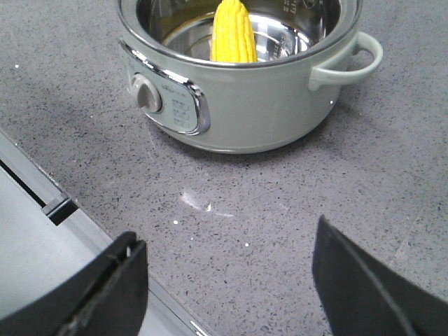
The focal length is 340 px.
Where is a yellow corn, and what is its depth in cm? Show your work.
Position in the image: (232, 36)
Edges: (213, 31), (253, 31)
Size in the image = 253 - 213 = 40 px
True size ~ 4.4 cm
Distance = focal length * true size / size in the image = 340 * 4.4 / 40 = 37.4 cm
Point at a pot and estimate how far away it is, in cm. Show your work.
Position in the image: (222, 108)
Edges: (126, 76), (367, 76)
Size in the image = 367 - 126 = 241 px
True size ~ 22.3 cm
Distance = focal length * true size / size in the image = 340 * 22.3 / 241 = 31.5 cm
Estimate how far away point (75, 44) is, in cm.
51.8
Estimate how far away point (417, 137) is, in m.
0.400
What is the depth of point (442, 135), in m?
0.402
